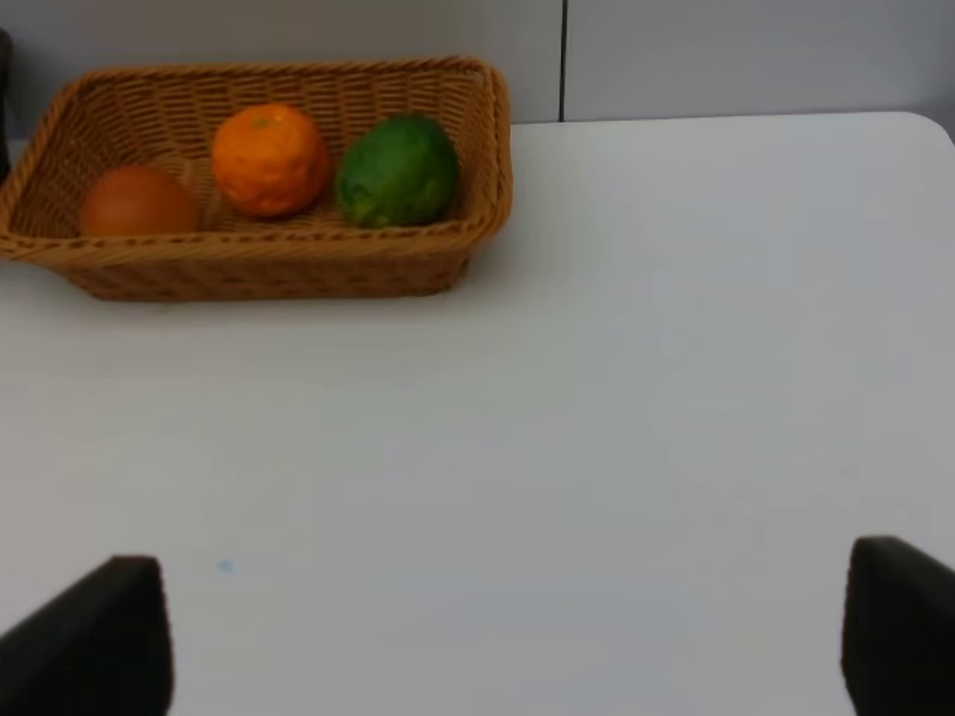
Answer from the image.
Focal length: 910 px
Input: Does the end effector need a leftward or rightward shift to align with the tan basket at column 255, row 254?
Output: left
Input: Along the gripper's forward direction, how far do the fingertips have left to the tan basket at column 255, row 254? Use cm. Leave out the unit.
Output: 36.9
